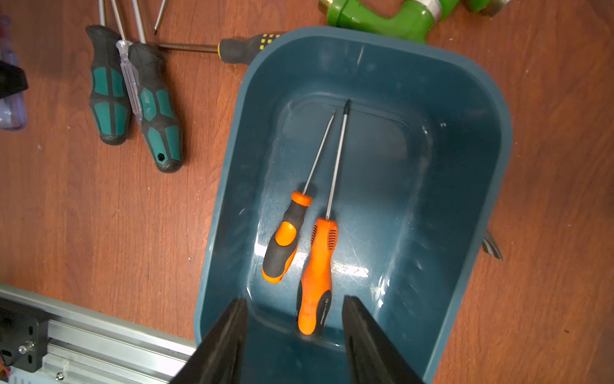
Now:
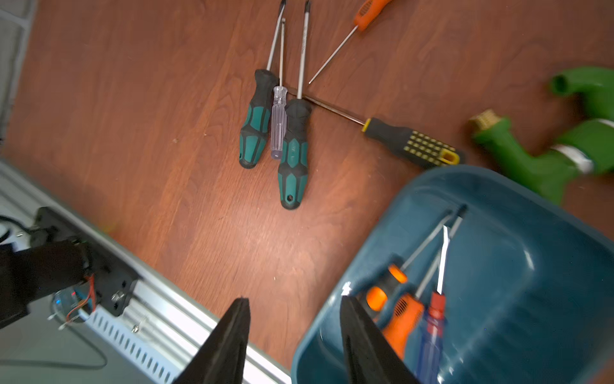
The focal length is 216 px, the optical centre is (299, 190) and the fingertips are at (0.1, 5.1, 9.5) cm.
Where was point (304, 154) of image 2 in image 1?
[165, 104]
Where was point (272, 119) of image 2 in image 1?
[126, 80]
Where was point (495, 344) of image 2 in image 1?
[418, 235]
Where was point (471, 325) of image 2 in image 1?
[394, 225]
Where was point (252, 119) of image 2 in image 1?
[96, 84]
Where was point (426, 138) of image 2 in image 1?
[276, 36]
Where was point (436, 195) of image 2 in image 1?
[316, 102]
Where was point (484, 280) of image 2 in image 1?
[391, 173]
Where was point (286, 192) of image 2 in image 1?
[154, 151]
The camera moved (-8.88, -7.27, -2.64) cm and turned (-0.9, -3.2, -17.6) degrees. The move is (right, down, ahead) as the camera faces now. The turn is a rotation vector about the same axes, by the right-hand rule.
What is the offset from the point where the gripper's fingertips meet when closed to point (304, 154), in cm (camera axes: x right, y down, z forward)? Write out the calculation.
In image 1: (165, 104)
Lens distortion: small
Without the rotation = (165, 104) rotated by (0.9, 3.2, 17.6) degrees = (212, 69)
Shift in x = 212 - 304 = -92 px
Pixels from centre = 212 - 299 = -87 px
Depth = (focal length * move right - pixels from centre * move ahead) / shift = (216 * (-8.88) - (-87) * (-2.64)) / (-92) = (-1918.08 - 229.68) / (-92) = -2147.76 / (-92) = 23.3 cm
Right of the camera ~ 0.5 cm
Down from the camera ~ -3.6 cm
Offset = (right, down, depth) - fingertips = (0.5, -3.6, 23.3) - (0.1, 5.1, 9.5) = (0.4, -8.7, 13.8) cm
Would closing now pinch that exact spot? no
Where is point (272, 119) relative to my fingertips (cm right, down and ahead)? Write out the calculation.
In image 1: (126, 80)
Lens distortion: small
Without the rotation = (126, 80) rotated by (0.9, 3.2, 17.6) degrees = (183, 36)
Shift in x = 183 - 272 = -89 px
Pixels from centre = 183 - 299 = -116 px
Depth = (focal length * move right - pixels from centre * move ahead) / shift = (216 * (-8.88) - (-116) * (-2.64)) / (-89) = (-1918.08 - 306.24) / (-89) = -2224.32 / (-89) = 25.0 cm
Right of the camera ~ -3.2 cm
Down from the camera ~ -7.7 cm
Offset = (right, down, depth) - fingertips = (-3.2, -7.7, 25.0) - (0.1, 5.1, 9.5) = (-3.3, -12.8, 15.5) cm
Would closing now pinch that exact spot? no
